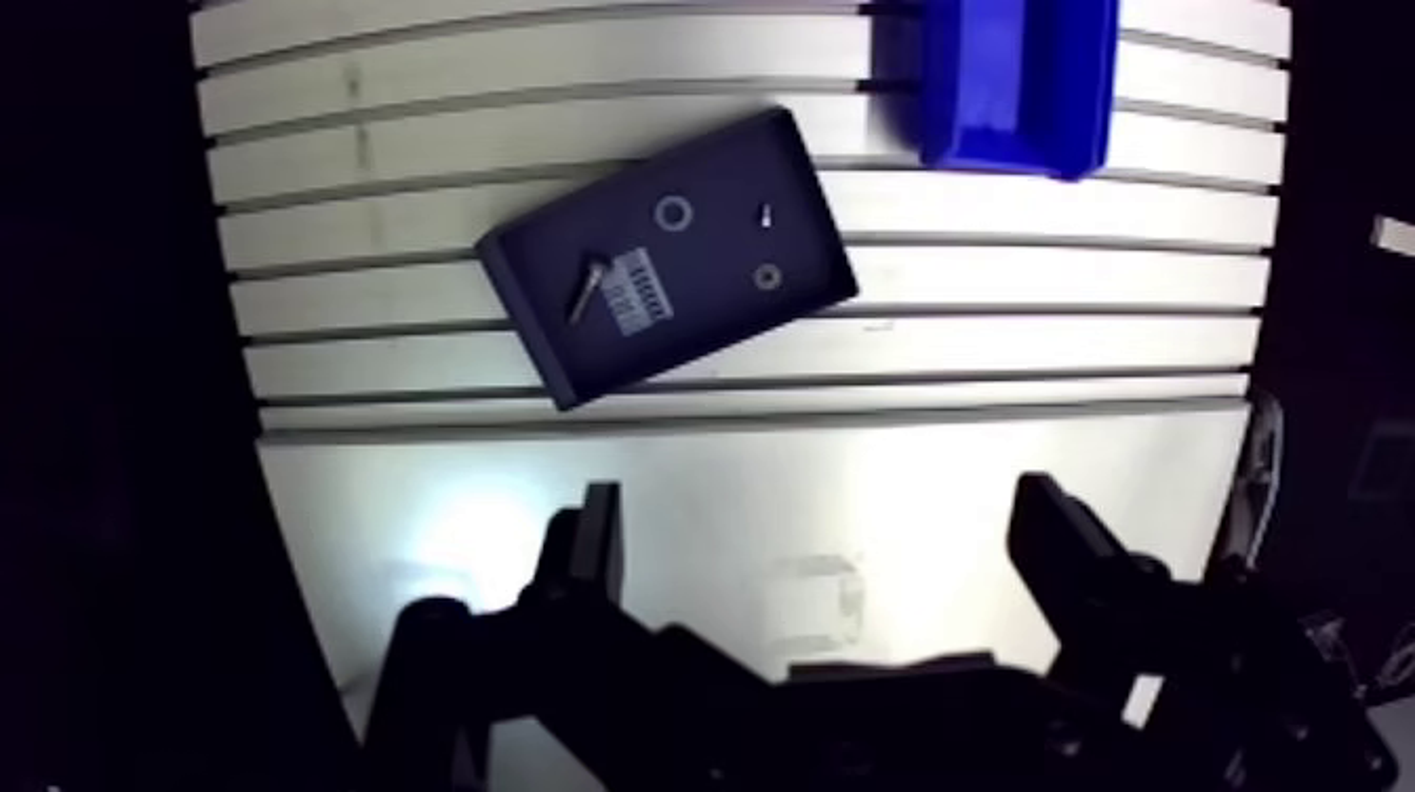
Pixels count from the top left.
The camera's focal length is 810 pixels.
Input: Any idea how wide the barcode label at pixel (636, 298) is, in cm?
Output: 3.7
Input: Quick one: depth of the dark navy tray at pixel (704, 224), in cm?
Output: 50.0
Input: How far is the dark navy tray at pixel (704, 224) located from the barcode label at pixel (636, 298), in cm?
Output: 6.5
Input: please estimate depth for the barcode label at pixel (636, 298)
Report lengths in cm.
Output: 52.0
